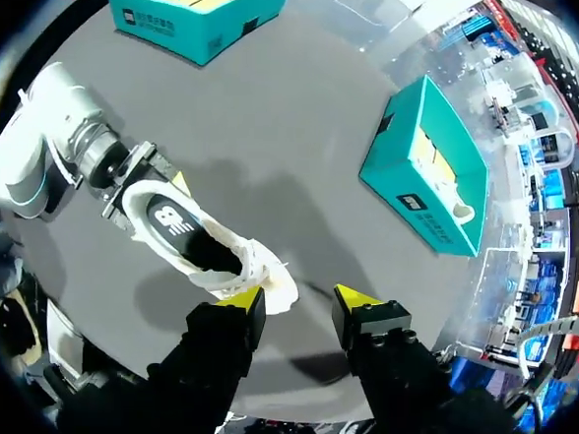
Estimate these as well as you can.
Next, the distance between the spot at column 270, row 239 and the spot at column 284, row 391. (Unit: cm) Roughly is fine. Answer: 35 cm
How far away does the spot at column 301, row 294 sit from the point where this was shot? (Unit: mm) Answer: 365 mm
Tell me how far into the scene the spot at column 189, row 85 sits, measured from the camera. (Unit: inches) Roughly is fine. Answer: 12 in
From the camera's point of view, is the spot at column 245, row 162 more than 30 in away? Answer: no
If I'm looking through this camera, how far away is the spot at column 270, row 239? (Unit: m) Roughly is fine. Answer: 0.35 m
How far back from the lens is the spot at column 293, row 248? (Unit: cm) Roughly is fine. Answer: 36 cm
